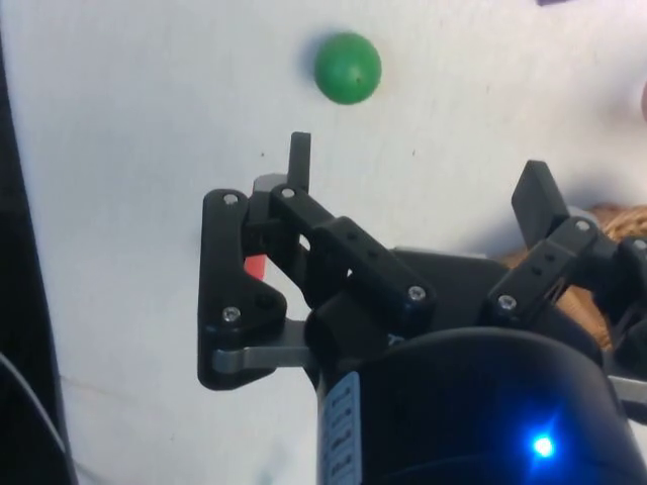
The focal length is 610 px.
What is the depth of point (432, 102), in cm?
43.8
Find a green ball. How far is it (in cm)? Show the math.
Location: (347, 63)
Edge pixels: (314, 68), (380, 68)
Size in the image = 380 - 314 = 66 px
Physical size ≈ 4.1 cm
Depth = focal length * physical size / size in the image = 610 * 4.1 / 66 = 37.9 cm
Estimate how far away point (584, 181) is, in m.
0.48
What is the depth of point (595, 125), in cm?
44.9
